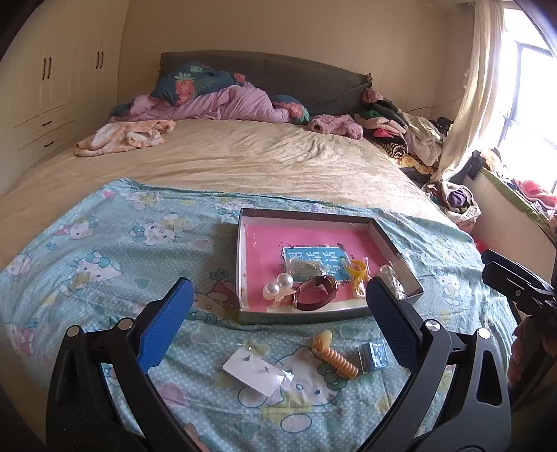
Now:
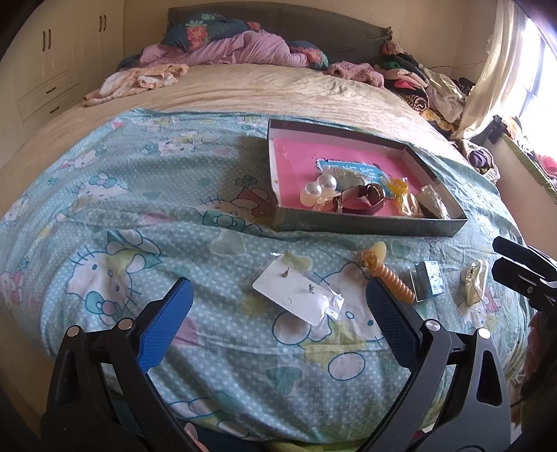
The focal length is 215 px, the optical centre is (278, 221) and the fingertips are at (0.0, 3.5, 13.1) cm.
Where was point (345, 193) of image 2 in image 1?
[302, 286]
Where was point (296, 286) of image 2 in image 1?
[255, 368]
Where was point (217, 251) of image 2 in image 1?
[196, 340]
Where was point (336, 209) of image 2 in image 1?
[292, 303]
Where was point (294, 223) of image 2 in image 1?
[254, 319]
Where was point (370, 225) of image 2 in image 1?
[320, 316]
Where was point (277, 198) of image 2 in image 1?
[240, 301]
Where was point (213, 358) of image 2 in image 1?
[196, 414]
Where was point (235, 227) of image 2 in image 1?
[209, 321]
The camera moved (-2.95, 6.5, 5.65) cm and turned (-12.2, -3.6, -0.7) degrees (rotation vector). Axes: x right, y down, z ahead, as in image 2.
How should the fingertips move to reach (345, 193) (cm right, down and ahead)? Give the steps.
In image 1: (302, 286)
Lens distortion: too large to triangulate
Estimated depth: about 26.3 cm
Right of the camera: about 8.5 cm
Down from the camera: about -3.6 cm
Offset = (right, down, depth) - fingertips = (8.5, -3.6, 26.3) - (0.0, 3.5, 13.1) = (8.5, -7.1, 13.2) cm
Would closing now pinch that exact spot? no
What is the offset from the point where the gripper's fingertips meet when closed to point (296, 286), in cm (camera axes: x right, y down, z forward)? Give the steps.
In image 1: (255, 368)
Lens distortion: too large to triangulate
Estimated depth: about 18.3 cm
Right of the camera: about 1.6 cm
Down from the camera: about 5.7 cm
Offset = (right, down, depth) - fingertips = (1.6, 5.7, 18.3) - (0.0, 3.5, 13.1) = (1.6, 2.2, 5.2) cm
Would closing now pinch that exact spot? no
